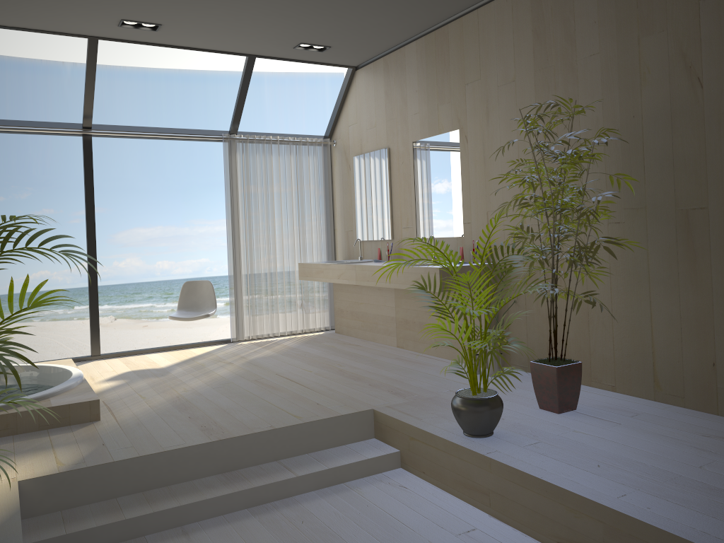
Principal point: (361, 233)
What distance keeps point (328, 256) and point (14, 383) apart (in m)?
3.21

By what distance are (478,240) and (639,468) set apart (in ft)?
8.06

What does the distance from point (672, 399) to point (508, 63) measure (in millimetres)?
2473

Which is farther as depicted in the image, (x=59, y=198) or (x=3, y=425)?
(x=59, y=198)

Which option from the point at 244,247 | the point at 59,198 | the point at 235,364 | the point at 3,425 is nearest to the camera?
the point at 3,425

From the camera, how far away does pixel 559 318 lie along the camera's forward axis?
13.7 ft

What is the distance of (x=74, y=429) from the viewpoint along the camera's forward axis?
11.5ft

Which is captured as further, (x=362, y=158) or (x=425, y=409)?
(x=362, y=158)

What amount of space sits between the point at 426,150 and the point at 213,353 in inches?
105

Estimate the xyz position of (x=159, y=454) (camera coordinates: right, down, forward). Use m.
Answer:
(-0.99, 1.08, 3.06)

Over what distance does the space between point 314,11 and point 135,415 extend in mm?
3143

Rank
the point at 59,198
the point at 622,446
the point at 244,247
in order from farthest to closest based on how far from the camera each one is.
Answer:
the point at 59,198 → the point at 244,247 → the point at 622,446

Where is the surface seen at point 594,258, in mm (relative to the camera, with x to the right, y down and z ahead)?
(1260, 132, 3386)

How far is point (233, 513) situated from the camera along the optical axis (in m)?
2.95

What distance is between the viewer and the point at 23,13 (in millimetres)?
4575

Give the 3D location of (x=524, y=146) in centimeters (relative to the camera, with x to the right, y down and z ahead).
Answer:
(114, -62, 441)

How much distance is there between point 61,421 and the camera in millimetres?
3577

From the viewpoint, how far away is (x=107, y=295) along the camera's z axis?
15.3 meters

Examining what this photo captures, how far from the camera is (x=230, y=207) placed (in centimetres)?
624

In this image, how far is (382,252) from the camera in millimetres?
6092

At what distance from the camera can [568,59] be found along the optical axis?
4044 mm

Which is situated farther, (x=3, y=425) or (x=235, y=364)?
(x=235, y=364)

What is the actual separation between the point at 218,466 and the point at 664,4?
3450 mm
